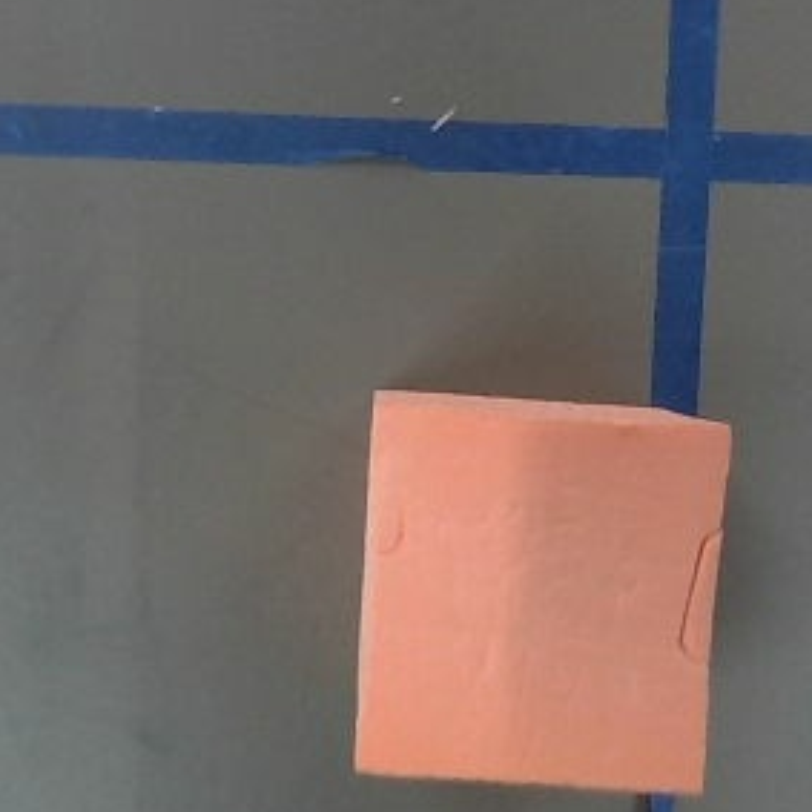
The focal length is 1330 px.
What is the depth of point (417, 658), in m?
0.221
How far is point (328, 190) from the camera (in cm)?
26.7
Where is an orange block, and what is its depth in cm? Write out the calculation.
Position in the image: (543, 535)
Opposite edges: (365, 581), (711, 604)
Apparent size = sqrt((711 - 365)^2 + (604 - 581)^2) = 347 px
Physical size: about 5.7 cm
Distance = focal length * physical size / apparent size = 1330 * 5.7 / 347 = 21.8 cm
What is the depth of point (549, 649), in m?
0.221
